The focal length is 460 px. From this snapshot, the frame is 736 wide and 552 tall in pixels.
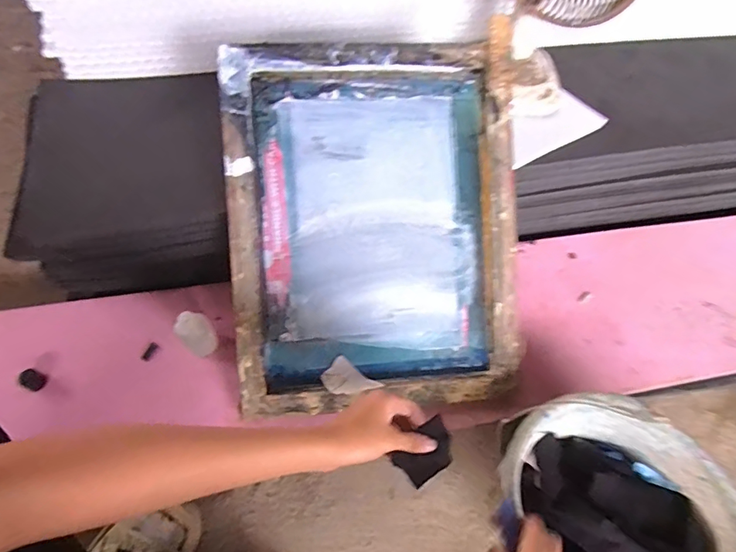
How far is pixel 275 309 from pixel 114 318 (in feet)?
0.789

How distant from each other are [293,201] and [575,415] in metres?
0.432

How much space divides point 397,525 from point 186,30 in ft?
2.493

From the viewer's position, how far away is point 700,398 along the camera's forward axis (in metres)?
0.706

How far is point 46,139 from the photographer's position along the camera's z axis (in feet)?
1.991

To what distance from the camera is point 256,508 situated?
1.940 feet

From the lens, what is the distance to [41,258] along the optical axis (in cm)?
57.1

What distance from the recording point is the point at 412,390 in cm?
59.4

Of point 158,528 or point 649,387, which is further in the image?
point 649,387

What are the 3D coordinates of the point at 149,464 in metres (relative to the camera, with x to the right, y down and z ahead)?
(-0.135, 0.117, 0.285)

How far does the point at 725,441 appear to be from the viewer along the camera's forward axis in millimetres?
668

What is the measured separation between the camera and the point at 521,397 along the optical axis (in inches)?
24.44

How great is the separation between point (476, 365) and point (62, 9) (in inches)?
29.05

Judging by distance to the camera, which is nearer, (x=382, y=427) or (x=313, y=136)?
(x=382, y=427)

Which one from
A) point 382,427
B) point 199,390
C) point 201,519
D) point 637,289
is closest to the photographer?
point 382,427

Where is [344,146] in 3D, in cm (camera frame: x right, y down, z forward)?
(-3.1, -16.9, 60.0)

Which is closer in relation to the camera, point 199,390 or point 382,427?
point 382,427

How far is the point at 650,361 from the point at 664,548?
0.884ft

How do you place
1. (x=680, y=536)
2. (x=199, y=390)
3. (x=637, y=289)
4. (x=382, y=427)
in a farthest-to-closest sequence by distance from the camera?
(x=637, y=289), (x=199, y=390), (x=680, y=536), (x=382, y=427)

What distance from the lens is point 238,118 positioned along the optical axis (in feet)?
1.832

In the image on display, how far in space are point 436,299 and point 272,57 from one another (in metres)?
0.369

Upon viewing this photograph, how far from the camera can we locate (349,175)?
0.602 m

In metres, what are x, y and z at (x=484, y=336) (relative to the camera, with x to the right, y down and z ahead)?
(0.158, 0.081, 0.623)
